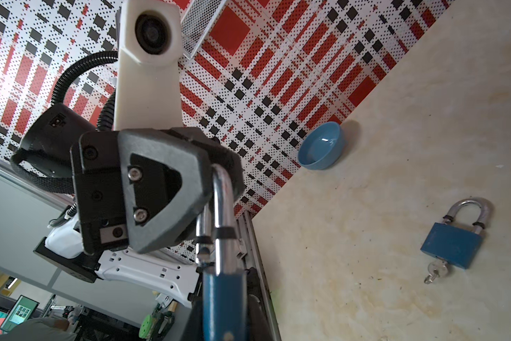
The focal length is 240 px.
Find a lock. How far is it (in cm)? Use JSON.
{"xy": [452, 244], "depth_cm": 27.5}
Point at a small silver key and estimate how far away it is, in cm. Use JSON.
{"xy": [438, 267], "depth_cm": 28.1}
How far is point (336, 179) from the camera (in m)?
0.50
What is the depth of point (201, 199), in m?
0.09
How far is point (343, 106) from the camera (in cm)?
63.4
